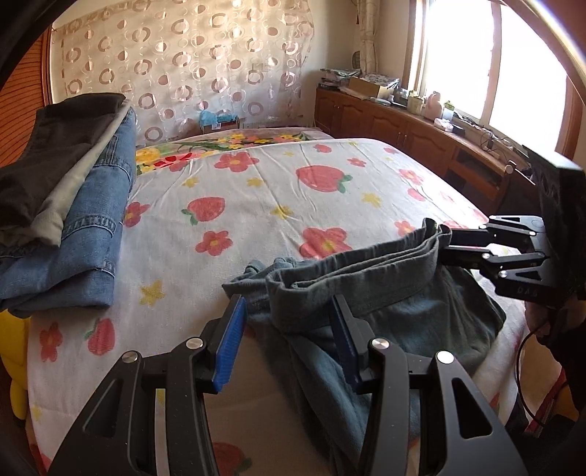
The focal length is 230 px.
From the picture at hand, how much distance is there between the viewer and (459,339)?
0.442ft

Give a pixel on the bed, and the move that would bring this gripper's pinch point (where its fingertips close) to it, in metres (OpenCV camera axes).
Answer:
(256, 190), offset (-0.037, -0.103, 0.136)

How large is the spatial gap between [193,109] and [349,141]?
166.3cm

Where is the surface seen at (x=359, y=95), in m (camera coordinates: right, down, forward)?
(0.577, -1.214, 1.450)

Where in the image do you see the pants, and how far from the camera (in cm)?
(384,281), 13.7 cm

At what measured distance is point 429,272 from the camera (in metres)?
0.149

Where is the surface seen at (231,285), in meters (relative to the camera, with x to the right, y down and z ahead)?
(-0.040, 0.027, 0.160)

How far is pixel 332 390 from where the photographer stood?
105 millimetres

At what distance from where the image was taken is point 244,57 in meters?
1.343

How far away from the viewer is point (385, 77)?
1402 mm

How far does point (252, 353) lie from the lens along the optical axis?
0.446 feet

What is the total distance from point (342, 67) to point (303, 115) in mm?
683

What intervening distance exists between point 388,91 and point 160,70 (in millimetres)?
1780

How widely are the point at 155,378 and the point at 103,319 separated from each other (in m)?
0.129

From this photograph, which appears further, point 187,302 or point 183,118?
point 183,118

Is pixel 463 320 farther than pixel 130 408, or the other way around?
pixel 463 320

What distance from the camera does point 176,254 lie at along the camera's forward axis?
0.191 meters

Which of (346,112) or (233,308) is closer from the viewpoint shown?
(233,308)

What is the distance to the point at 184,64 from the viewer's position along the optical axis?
3.888 ft
